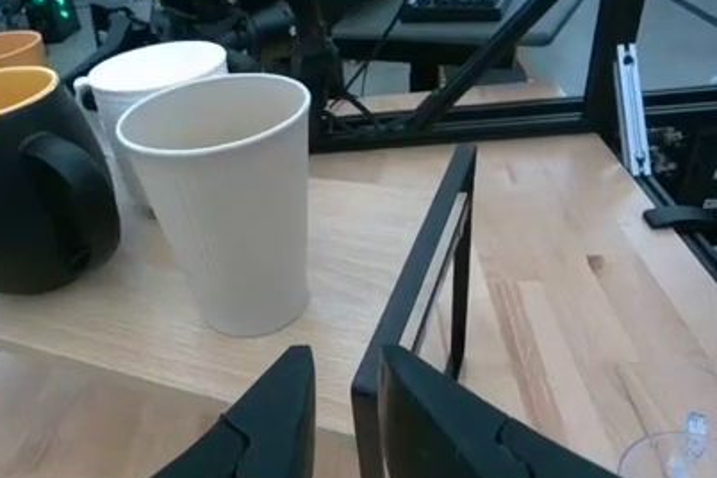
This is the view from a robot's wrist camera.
The handle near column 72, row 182 doesn't move, so does the beige cup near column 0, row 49 have to travel farther from the camera or closer to the camera to get to it?
closer

Would moving the handle left or right bring it to the horizontal centre of the image?
right

Say whether the handle appears up or down from the beige cup in the image.
down

